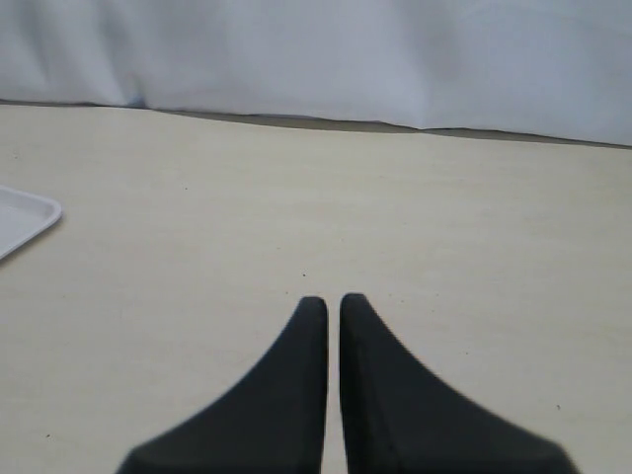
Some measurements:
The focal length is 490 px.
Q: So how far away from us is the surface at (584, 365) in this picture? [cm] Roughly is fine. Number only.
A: 34
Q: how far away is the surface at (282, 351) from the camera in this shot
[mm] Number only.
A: 88
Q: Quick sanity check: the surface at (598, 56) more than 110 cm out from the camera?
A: no
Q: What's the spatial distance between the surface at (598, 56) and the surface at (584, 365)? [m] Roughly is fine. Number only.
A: 0.38
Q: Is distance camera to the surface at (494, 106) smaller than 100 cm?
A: yes
